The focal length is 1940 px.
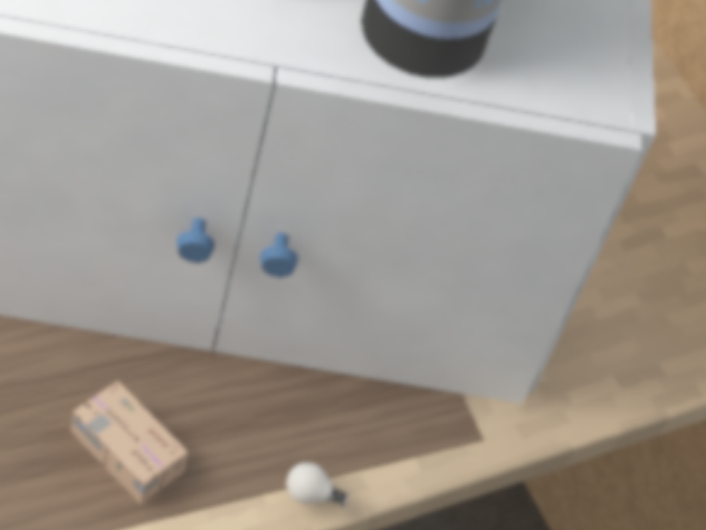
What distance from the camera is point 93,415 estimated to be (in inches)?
56.14

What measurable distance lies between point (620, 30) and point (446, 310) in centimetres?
24.9

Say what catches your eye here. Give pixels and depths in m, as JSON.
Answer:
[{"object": "box", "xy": [129, 441], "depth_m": 1.418}, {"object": "bulb", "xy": [313, 485], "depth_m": 1.428}]

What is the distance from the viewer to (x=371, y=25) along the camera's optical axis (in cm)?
128.7

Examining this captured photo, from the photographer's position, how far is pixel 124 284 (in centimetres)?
145.2

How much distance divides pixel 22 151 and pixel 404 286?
0.30m

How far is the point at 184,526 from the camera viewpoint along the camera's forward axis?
1.42 m

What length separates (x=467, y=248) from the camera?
1386 millimetres

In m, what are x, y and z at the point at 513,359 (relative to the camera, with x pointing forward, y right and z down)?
(1.490, 0.123, 0.072)

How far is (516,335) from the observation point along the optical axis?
146.5cm

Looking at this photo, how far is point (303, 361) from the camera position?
1.51 metres

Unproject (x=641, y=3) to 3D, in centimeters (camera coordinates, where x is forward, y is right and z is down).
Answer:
(137.2, 20.5, -18.5)

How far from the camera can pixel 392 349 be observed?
1.49 m
